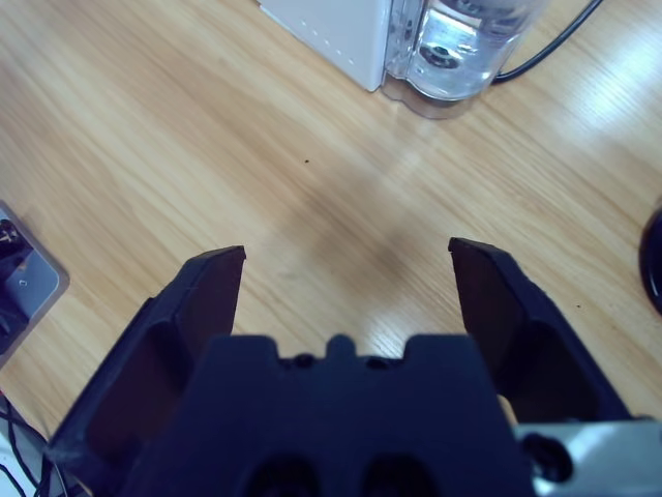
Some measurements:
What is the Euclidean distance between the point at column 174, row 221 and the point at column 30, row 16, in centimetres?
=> roughly 26.4cm
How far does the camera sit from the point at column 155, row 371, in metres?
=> Somewhere near 0.072m.
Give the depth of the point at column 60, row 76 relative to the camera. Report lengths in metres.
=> It's about 0.261m away.
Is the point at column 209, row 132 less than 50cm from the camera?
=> yes
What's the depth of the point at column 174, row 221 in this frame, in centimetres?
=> Depth: 24.3cm.
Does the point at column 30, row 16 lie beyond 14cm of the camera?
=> yes
